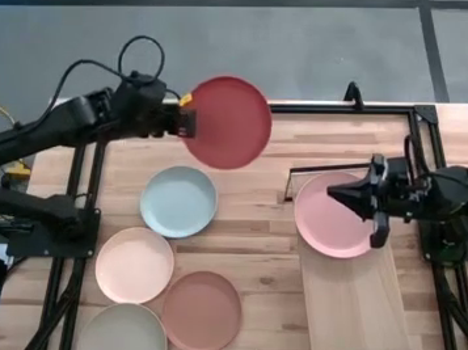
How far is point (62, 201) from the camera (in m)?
0.908
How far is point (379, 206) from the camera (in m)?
0.699
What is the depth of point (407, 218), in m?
0.710
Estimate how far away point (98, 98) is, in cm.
73.5
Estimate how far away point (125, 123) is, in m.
0.740
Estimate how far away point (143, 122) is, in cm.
77.6
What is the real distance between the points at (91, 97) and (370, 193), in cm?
50.3
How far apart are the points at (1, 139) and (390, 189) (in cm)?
63.5
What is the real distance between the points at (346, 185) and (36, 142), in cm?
52.0
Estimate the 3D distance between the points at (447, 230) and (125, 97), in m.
0.728
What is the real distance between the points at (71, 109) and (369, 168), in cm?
54.0
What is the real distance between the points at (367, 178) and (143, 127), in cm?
41.7
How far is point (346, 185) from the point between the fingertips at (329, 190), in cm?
3.0
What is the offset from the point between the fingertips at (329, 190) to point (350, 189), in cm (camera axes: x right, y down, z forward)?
3.5, -0.2, -0.4
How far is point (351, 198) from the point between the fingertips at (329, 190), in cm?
4.0
